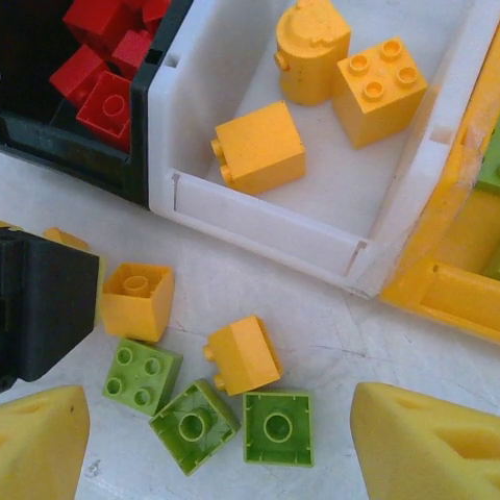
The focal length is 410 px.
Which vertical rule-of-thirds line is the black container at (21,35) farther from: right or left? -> right
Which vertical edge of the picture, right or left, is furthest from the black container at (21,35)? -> right
